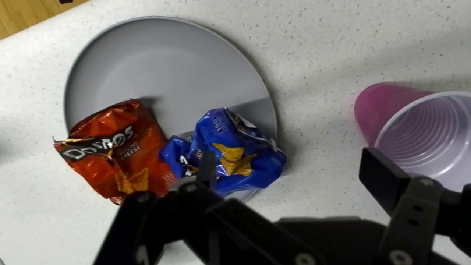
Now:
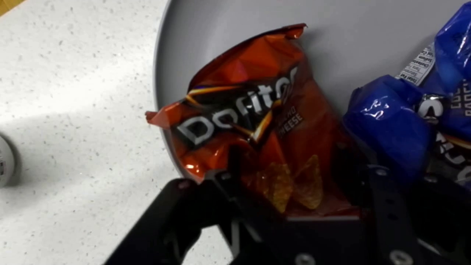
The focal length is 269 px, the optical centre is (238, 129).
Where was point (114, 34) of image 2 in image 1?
[43, 77]
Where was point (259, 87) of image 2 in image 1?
[103, 139]
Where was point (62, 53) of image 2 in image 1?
[11, 82]
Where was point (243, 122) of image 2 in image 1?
[100, 151]
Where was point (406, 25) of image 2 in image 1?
[208, 101]
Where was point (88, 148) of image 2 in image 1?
[30, 139]
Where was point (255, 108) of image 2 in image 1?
[104, 147]
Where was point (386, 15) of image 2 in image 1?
[197, 94]
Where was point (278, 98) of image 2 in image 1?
[115, 143]
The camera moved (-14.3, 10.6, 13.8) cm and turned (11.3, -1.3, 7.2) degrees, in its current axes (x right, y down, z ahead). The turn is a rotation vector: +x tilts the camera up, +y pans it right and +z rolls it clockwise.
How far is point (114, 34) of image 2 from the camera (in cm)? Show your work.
Same point in image 1: (43, 77)
Lens distortion: small
With the camera's turn undone = (43, 77) rotated by (-11.3, 1.3, -7.2) degrees = (52, 155)
Disparity in y = 155 - 34 = 121 px
Pixels from centre = 155 - 129 = 26 px
Depth = (focal length * move down - pixels from centre * move ahead) / disparity = (269 * 10.6 - 26 * 13.8) / 121 = (2851.4 - 358.8) / 121 = 2492.6 / 121 = 20.6 cm
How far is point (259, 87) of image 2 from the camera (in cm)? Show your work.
Same point in image 1: (103, 139)
Lens distortion: small
With the camera's turn undone = (103, 139) rotated by (-11.3, 1.3, -7.2) degrees = (112, 210)
Disparity in x = 112 - 259 = -147 px
Pixels from centre = 112 - 238 = -126 px
Depth = (focal length * move right - pixels from centre * move ahead) / disparity = (269 * (-14.3) - (-126) * 13.8) / (-147) = (-3846.7 - (-1738.8)) / (-147) = -2107.9 / (-147) = 14.3 cm
